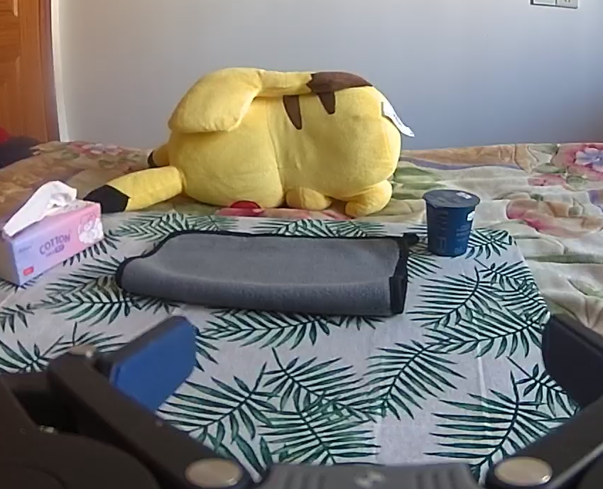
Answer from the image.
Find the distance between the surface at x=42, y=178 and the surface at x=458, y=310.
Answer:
Best guess: 78.8 cm.
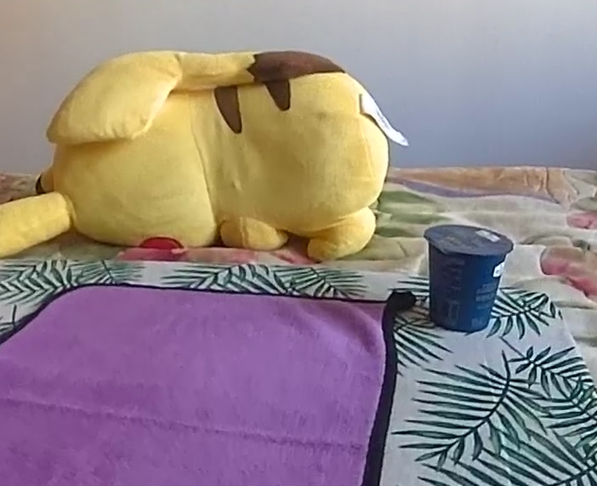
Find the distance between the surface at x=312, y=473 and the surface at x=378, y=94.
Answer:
Best guess: 142.4 cm.
